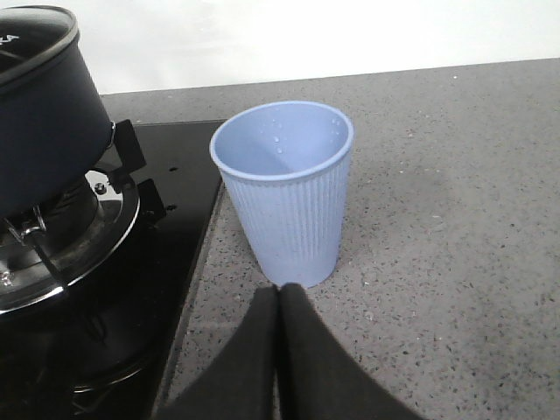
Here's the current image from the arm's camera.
Subtracting the depth of pixel <374, 269> from that of pixel <304, 22> gives 217 millimeters.
Pixel <390, 33> sits 520 millimeters from the camera.
Of the pair pixel <288, 324> and pixel <377, 189>, the one farther out is pixel <377, 189>.
The Euclidean distance from pixel <288, 324> to pixel <264, 241> measures 169 millimeters.
The camera sees pixel <264, 241> at a depth of 259 millimeters.
Pixel <339, 306> is at a depth of 278 millimeters.
From pixel <374, 269> to pixel <390, 33> it is 340 millimeters.
